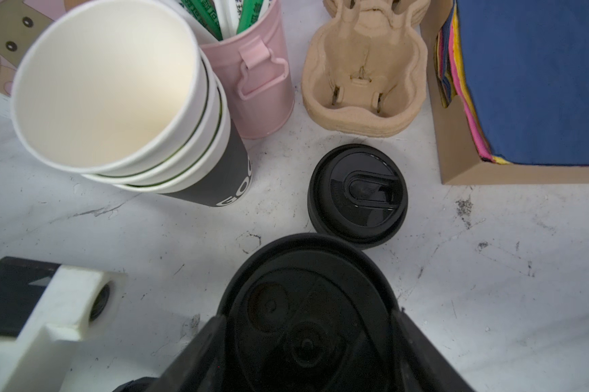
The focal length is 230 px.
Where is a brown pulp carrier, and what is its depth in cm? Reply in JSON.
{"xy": [364, 70], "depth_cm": 23.8}
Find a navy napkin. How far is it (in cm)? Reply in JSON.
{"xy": [547, 76], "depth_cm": 19.6}
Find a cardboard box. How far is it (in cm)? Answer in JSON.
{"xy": [456, 154], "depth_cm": 20.6}
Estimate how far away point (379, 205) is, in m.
0.19
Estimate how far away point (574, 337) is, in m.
0.20
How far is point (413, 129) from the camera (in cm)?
24.7
